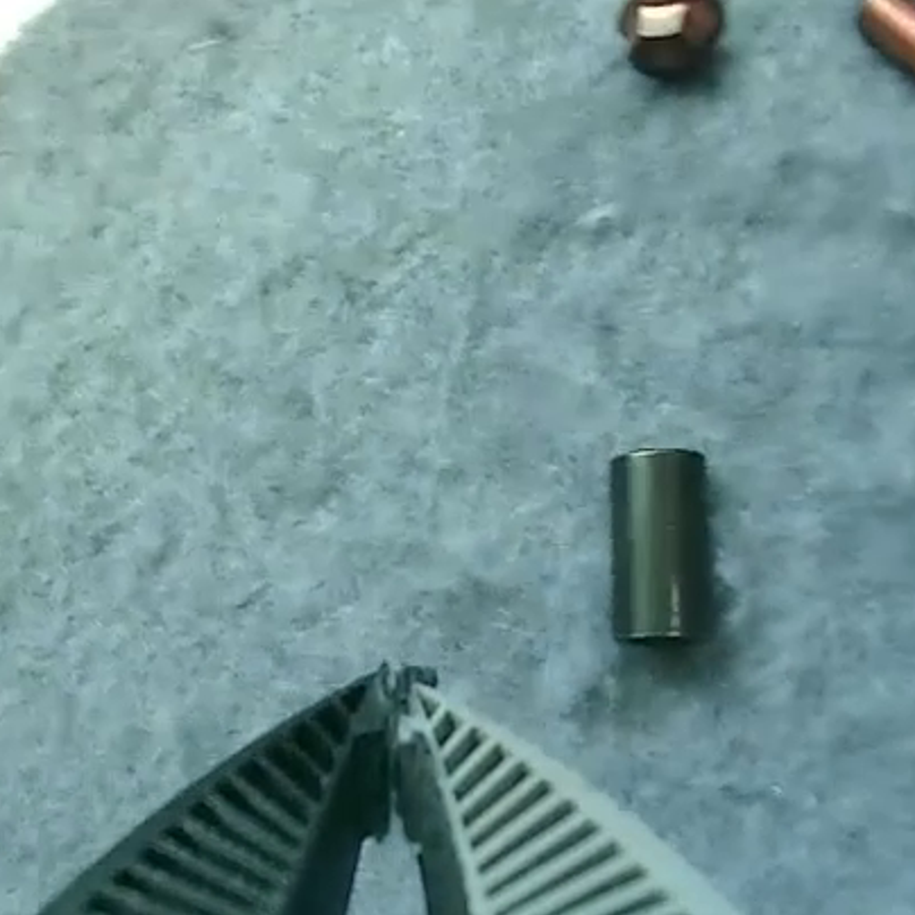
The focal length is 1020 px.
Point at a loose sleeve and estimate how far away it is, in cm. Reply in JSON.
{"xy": [660, 544], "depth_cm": 18.4}
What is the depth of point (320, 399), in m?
0.227
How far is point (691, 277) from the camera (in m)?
0.202
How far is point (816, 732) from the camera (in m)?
0.186
